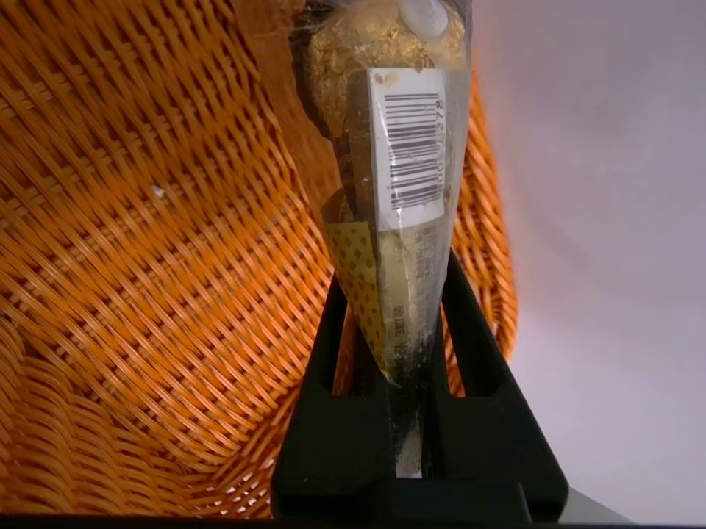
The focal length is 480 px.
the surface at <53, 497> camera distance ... 5 inches.
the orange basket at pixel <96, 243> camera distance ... 6 inches.
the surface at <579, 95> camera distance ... 6 inches.
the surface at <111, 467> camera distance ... 6 inches.
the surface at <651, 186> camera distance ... 7 inches.
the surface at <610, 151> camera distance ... 7 inches.
